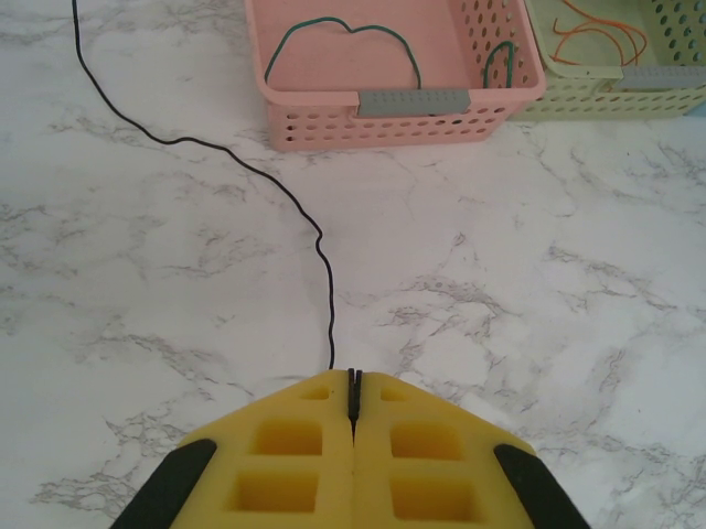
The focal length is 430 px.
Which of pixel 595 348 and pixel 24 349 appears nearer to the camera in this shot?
pixel 24 349

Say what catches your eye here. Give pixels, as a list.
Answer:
- pink basket (386, 121)
- black cable (255, 170)
- dark green cable (381, 28)

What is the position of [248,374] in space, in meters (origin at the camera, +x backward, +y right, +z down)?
(-0.301, -0.072, 0.077)

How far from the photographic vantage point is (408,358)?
32.2 centimetres

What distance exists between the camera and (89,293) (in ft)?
0.983

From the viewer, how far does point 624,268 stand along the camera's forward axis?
0.375 m

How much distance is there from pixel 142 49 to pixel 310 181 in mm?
184

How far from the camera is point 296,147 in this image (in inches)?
13.65

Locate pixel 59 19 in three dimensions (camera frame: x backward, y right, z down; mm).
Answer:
(-357, -245, -205)

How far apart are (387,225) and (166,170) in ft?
0.591

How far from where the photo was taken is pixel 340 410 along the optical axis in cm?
7.4

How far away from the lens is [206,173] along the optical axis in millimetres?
339

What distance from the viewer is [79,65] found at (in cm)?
34.8

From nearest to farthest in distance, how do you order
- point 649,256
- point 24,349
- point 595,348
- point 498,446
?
point 498,446 < point 24,349 < point 595,348 < point 649,256

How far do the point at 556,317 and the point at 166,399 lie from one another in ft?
0.996

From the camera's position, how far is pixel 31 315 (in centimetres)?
29.0

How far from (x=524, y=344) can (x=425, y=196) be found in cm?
14.4

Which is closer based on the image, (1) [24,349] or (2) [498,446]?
(2) [498,446]
